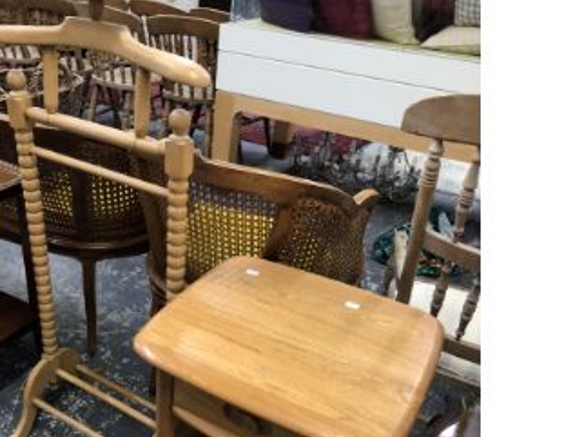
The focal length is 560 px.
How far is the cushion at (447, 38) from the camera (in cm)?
225.4
